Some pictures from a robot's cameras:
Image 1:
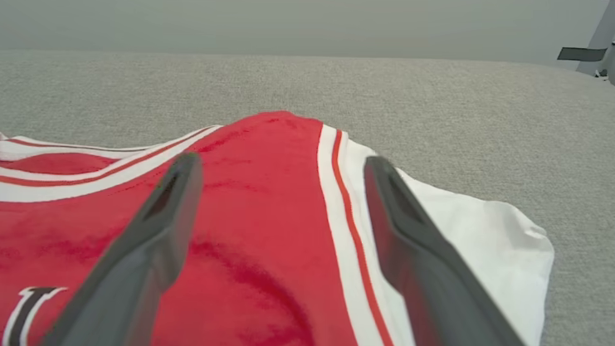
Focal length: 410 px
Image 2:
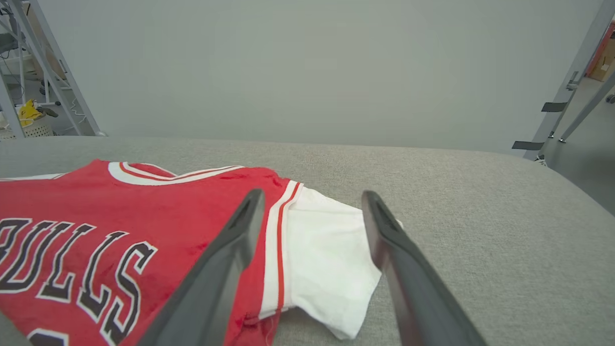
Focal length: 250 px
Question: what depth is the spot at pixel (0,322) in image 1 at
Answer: 129 millimetres

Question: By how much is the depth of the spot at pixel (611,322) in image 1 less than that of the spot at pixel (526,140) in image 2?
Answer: 354 millimetres

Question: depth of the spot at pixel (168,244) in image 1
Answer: 81 millimetres

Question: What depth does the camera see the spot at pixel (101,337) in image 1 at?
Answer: 61 millimetres

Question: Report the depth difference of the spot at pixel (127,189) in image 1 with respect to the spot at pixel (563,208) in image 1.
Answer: -53 millimetres

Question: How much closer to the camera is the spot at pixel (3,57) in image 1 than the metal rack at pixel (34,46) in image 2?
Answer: 640 millimetres

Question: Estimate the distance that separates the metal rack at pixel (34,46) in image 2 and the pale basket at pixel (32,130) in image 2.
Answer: 378 millimetres

